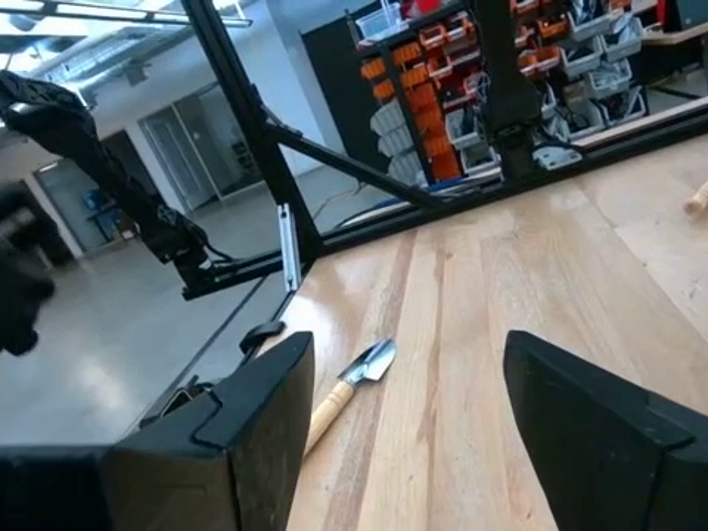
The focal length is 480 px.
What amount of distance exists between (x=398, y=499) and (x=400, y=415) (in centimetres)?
7.9

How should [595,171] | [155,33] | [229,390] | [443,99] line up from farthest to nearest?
[155,33]
[443,99]
[595,171]
[229,390]

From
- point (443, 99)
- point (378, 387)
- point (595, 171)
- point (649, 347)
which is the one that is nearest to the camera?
point (649, 347)

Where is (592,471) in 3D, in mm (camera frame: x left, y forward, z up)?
(-36, 71, -31)

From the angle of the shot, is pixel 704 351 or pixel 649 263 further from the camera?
pixel 649 263

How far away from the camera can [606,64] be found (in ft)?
6.681

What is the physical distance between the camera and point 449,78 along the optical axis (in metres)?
2.398

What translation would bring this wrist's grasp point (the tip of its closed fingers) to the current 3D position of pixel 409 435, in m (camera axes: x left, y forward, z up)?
(-0.028, 0.240, -0.106)

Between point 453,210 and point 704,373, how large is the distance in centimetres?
48.6

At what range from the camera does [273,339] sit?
605 millimetres

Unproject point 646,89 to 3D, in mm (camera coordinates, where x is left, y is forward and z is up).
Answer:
(-1308, 2098, 788)

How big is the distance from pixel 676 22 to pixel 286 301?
2.136m

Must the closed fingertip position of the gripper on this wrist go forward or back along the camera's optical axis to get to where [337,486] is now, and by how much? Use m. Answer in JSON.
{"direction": "forward", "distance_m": 0.224}

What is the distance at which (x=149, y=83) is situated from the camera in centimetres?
478.4

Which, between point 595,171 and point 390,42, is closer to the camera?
point 595,171

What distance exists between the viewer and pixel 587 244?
496 millimetres

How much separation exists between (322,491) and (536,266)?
0.313m

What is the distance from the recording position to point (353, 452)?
1.169ft

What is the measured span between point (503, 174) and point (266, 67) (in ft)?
15.068

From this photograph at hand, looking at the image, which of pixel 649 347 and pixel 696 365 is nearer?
pixel 696 365

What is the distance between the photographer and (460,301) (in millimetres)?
497

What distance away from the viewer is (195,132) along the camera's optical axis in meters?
4.858

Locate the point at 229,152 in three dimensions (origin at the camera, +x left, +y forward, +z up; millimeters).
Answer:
(1277, 4900, 1155)

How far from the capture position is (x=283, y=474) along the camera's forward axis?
3.21 inches

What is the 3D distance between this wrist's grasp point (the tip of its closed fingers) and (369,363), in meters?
0.350

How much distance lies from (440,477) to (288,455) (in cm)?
25.1

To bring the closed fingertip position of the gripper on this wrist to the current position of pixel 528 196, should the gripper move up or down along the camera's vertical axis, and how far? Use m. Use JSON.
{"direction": "up", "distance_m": 0.119}
